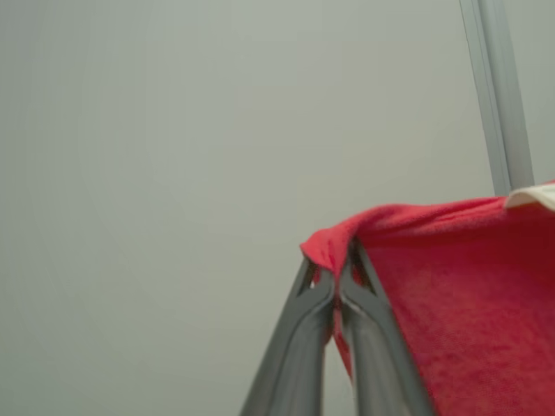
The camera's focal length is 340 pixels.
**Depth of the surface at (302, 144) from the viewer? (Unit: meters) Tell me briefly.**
The distance between the lens and the surface at (302, 144) is 0.483 m.

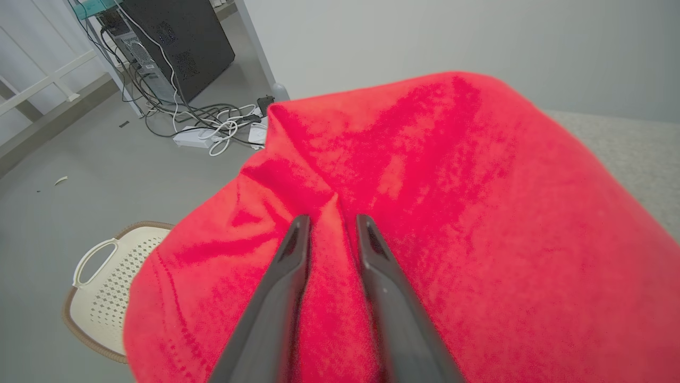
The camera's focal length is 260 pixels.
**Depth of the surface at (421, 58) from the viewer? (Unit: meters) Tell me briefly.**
The distance between the lens and the surface at (421, 58) is 0.457 m.

